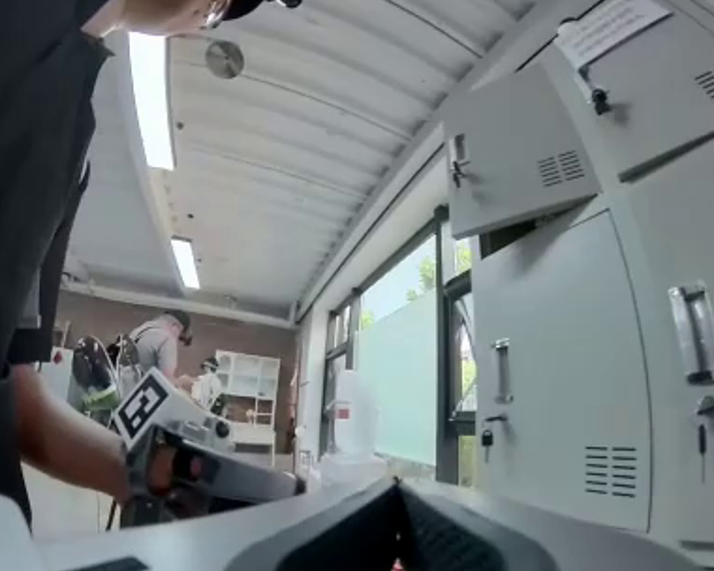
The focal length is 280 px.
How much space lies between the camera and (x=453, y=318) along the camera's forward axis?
1.728 meters

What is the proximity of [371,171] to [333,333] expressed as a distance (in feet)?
8.531

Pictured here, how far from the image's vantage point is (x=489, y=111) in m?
0.555

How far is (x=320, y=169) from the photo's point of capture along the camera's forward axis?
2358 millimetres

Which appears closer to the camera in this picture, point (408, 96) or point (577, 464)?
point (577, 464)

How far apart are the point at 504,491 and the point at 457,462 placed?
1.279 metres

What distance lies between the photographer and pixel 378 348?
275.2cm

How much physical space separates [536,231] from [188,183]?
288.3cm

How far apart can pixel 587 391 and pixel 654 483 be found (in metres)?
0.141

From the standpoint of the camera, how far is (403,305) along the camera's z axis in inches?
99.89

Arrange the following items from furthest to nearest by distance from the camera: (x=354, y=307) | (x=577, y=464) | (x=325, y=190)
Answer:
(x=354, y=307)
(x=325, y=190)
(x=577, y=464)

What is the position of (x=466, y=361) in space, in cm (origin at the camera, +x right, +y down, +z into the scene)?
(67.0, 45.7, 160.2)

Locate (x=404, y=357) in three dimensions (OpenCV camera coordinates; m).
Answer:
(0.386, 0.591, 2.251)

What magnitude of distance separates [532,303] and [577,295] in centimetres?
7.9

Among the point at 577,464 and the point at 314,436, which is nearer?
the point at 577,464

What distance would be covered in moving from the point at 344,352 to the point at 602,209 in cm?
357.7

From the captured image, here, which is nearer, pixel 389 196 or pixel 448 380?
pixel 448 380

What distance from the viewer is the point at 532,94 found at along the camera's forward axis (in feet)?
1.600

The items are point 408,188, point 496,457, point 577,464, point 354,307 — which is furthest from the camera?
point 354,307

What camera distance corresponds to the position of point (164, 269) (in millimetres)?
3880

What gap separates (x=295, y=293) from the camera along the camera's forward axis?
15.306ft

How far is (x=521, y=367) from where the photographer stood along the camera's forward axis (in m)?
0.383

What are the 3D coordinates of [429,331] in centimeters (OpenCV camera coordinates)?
(53.4, 33.6, 204.0)
